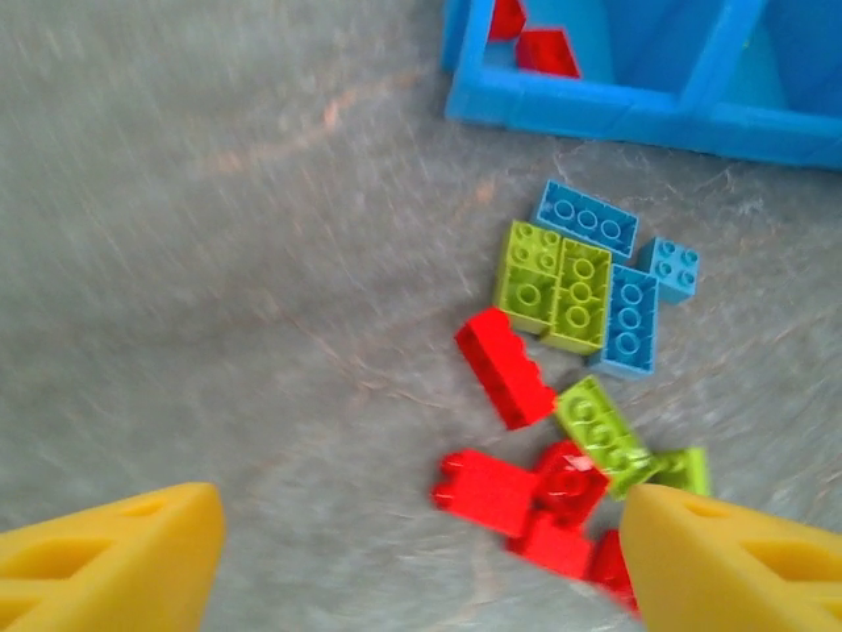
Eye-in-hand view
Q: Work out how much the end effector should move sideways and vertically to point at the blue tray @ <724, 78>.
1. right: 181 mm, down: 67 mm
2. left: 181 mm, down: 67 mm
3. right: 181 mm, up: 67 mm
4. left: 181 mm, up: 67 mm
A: 3.
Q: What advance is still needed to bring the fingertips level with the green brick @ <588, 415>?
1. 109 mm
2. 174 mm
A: 2.
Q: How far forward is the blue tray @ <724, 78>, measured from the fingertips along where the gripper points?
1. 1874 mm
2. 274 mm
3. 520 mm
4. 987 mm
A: 2.
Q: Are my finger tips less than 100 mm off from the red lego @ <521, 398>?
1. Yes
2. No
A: 2.
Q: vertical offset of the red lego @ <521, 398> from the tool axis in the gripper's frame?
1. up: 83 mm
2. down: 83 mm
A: 2.
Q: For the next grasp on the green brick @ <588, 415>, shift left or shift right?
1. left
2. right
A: 2.
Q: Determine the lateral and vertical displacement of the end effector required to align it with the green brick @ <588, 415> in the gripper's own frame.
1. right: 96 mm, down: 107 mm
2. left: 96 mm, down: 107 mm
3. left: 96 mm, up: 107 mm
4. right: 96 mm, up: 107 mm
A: 1.
